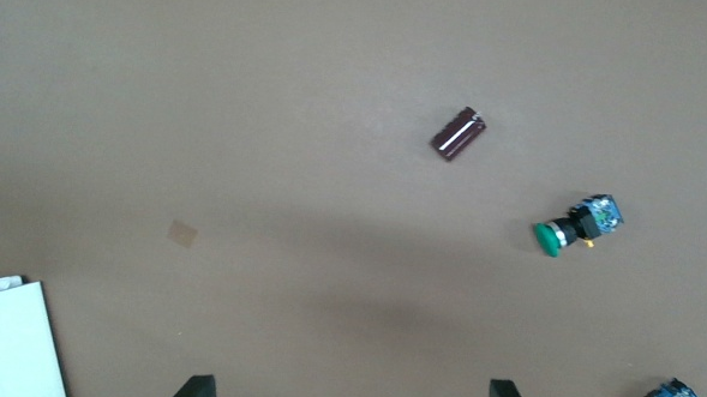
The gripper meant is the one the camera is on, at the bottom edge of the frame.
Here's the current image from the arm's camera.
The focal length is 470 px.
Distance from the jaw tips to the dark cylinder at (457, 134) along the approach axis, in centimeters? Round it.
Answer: 31
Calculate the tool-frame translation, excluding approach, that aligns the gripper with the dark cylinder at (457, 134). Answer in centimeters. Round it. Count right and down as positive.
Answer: 8, -11
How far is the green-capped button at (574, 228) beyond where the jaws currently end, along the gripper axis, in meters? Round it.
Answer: 0.30
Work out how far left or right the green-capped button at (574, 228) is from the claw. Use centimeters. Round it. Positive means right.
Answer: 20
